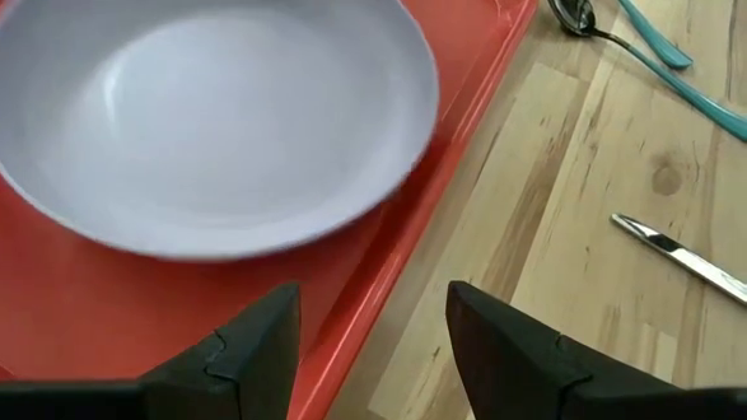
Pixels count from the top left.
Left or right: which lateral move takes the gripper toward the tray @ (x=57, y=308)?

left

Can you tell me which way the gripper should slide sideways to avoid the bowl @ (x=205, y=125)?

right

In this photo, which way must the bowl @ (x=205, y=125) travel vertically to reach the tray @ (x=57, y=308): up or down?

down

